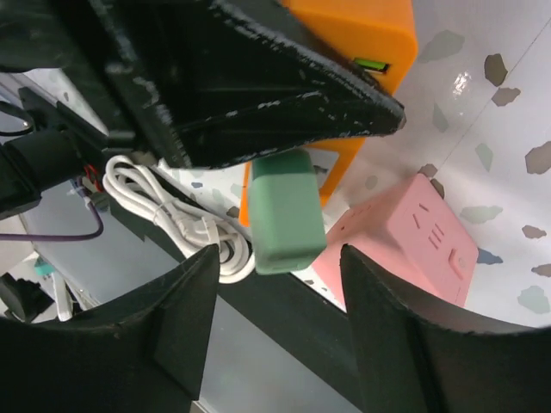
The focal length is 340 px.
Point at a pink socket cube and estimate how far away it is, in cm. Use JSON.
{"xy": [406, 228], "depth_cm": 15.9}
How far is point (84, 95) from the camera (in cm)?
9.6
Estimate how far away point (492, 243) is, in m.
0.19
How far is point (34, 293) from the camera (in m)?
1.84
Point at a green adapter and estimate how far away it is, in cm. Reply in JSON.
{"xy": [286, 219], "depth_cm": 13.1}
